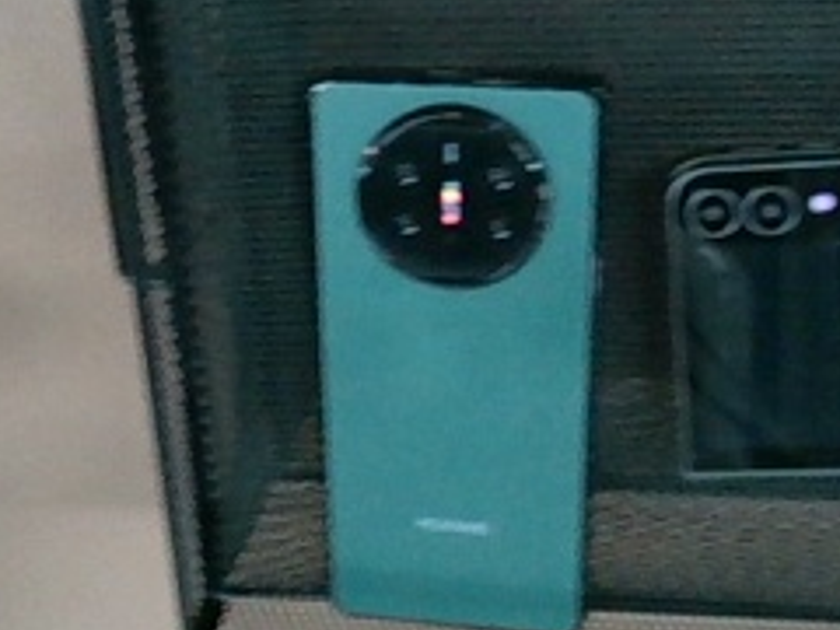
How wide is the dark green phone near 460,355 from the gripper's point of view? 7 centimeters
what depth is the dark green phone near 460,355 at 34 centimeters
